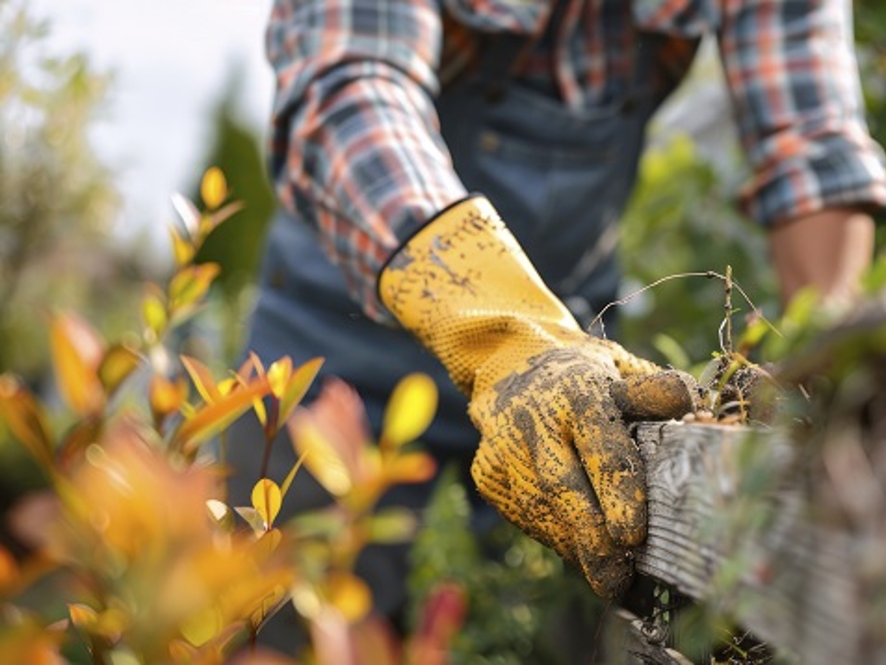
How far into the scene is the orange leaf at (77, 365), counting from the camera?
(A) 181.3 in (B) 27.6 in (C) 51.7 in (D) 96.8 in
B
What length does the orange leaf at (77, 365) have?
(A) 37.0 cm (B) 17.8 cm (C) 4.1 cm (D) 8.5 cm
C
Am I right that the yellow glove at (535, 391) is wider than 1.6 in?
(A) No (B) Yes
B
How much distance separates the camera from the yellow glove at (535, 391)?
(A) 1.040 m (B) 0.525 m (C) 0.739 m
A
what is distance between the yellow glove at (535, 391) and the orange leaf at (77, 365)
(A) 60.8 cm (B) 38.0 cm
B
